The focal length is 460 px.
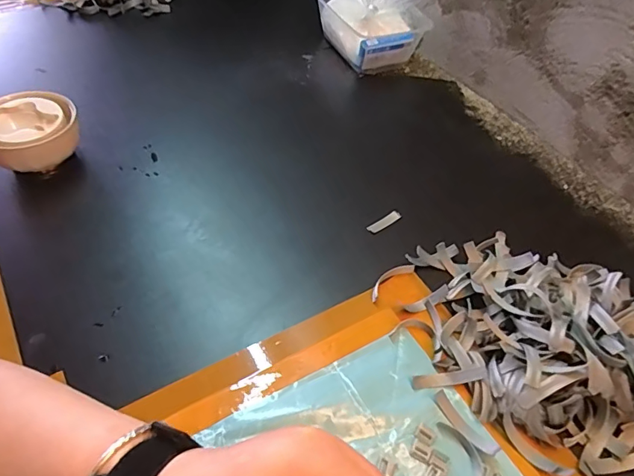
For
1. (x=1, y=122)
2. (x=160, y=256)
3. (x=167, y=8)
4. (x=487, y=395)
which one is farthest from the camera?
(x=167, y=8)

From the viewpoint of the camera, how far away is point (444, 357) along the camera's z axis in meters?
0.354

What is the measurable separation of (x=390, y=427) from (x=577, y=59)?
420 millimetres

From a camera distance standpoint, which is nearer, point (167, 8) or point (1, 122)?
point (1, 122)

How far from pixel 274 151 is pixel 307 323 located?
0.695 feet

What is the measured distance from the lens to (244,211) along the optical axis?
1.462 feet

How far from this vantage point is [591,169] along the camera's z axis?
520 mm

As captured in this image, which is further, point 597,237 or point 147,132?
point 147,132

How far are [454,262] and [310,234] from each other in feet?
0.432

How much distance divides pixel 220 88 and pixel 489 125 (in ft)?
1.108

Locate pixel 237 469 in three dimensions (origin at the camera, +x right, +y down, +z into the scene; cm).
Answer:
(-3.4, 9.8, 19.6)

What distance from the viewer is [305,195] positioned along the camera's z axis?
459 millimetres

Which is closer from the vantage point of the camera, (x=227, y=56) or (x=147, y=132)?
(x=147, y=132)

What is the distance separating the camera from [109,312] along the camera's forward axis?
36.3 centimetres

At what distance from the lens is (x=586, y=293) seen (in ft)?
1.201

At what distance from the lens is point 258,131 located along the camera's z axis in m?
0.526

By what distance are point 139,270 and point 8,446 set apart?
0.603ft

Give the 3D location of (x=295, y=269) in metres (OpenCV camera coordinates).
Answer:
(-0.019, 0.027, 0.405)

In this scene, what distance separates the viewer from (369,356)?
0.355 m

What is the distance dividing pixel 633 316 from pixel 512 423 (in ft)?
0.406

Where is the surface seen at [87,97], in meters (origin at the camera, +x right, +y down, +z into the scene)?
(-0.284, -0.173, 0.563)

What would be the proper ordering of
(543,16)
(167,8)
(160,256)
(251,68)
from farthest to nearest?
(167,8) → (251,68) → (543,16) → (160,256)

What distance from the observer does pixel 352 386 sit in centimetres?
33.7
